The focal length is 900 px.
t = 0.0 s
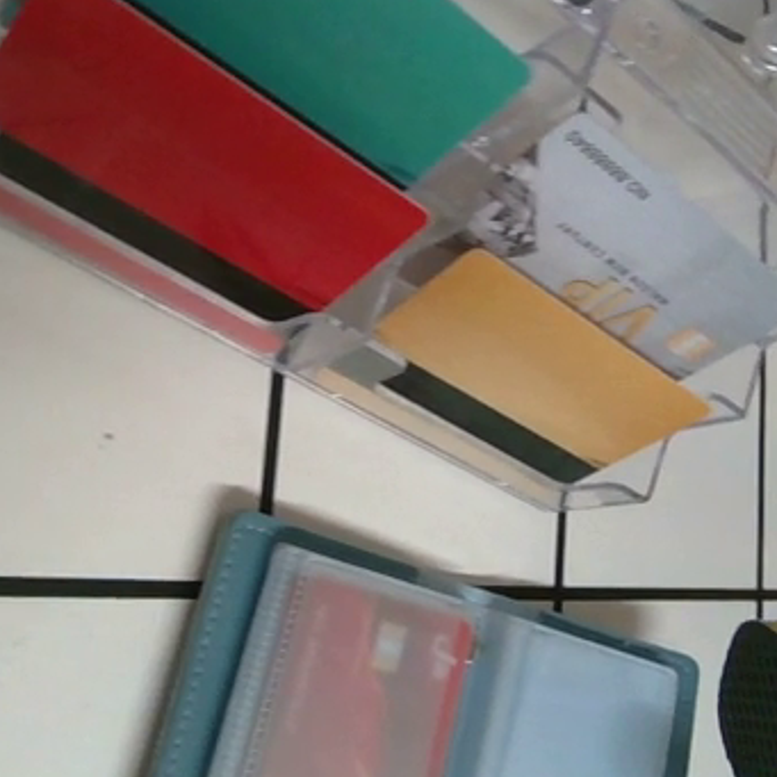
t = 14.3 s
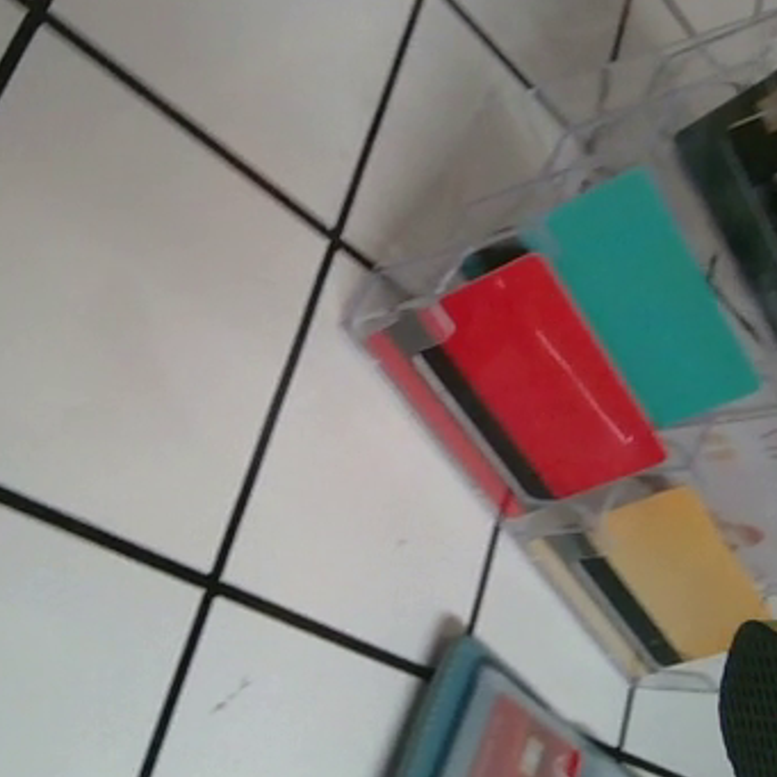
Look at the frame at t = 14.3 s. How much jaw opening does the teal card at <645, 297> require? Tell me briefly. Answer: Approximately 0.032 metres.
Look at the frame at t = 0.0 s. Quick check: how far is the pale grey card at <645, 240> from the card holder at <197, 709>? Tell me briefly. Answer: Looks like 0.140 metres.
